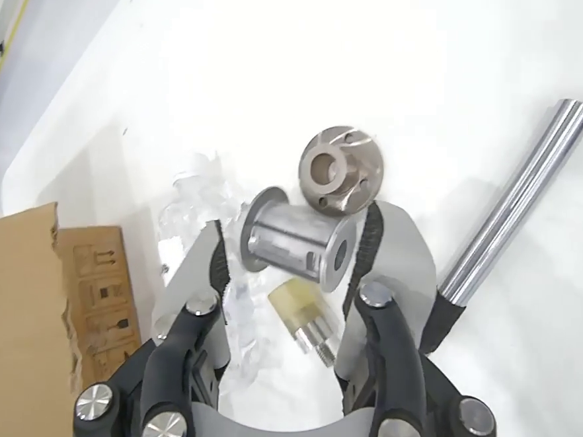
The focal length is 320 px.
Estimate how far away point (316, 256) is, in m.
0.163
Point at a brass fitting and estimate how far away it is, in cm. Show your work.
Position in the image: (306, 319)
Edge pixels: (291, 335), (331, 309)
Size in pixels = √((331 - 291)² + (335 - 309)²) = 48 px
Real size ≈ 3.1 cm
Depth = focal length · real size / size in pixels = 320 · 3.1 / 48 = 20.7 cm
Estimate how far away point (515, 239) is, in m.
0.150
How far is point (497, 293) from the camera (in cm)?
15.6
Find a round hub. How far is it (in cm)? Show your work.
Position in the image: (342, 169)
Edge pixels: (329, 128), (352, 214)
Size in pixels = √((352 - 329)² + (214 - 128)²) = 89 px
Real size ≈ 5.3 cm
Depth = focal length · real size / size in pixels = 320 · 5.3 / 89 = 19.1 cm
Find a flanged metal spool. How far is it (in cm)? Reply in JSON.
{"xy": [289, 246], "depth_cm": 17.1}
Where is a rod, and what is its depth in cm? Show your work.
Position in the image: (514, 207)
Edge pixels: (452, 303), (580, 101)
Size in pixels = √((580 - 452)² + (303 - 101)²) = 239 px
Real size ≈ 10.9 cm
Depth = focal length · real size / size in pixels = 320 · 10.9 / 239 = 14.6 cm
